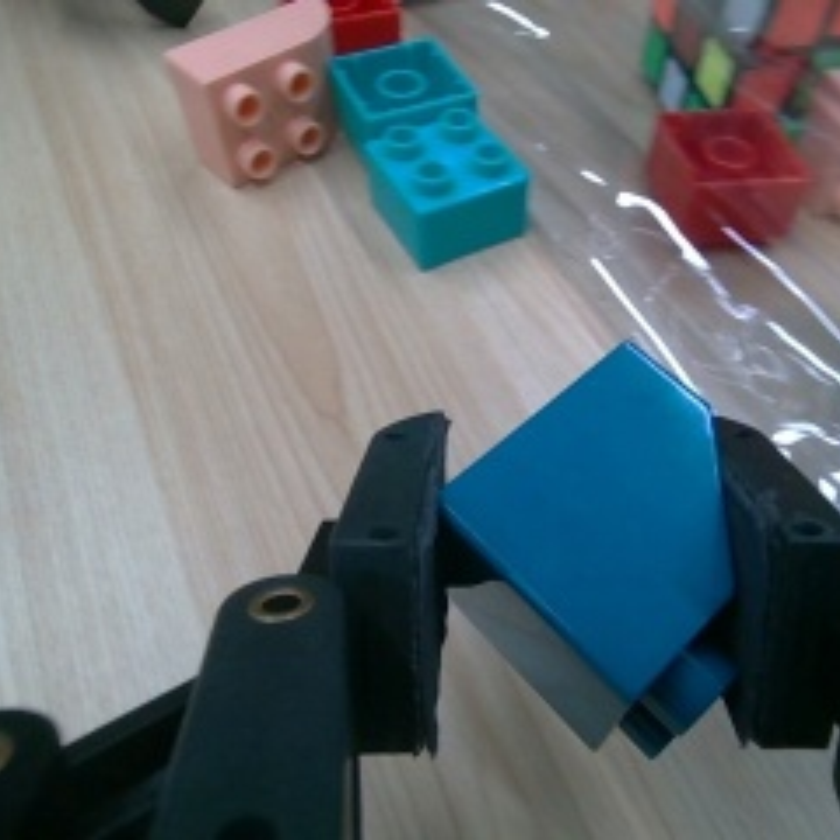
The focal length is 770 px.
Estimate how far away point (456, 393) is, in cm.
17.3
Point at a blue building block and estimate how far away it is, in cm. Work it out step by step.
Position in the image: (446, 176)
Opposite edges: (380, 209), (515, 158)
Span in the image = sqrt((515 - 380)^2 + (209 - 158)^2) = 144 px
Physical span ≈ 3.7 cm
Distance = focal length * physical span / span in the image = 770 * 3.7 / 144 = 19.8 cm
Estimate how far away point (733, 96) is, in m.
0.199
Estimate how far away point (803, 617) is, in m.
0.071
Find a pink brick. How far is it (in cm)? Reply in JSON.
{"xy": [246, 71], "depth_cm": 18.9}
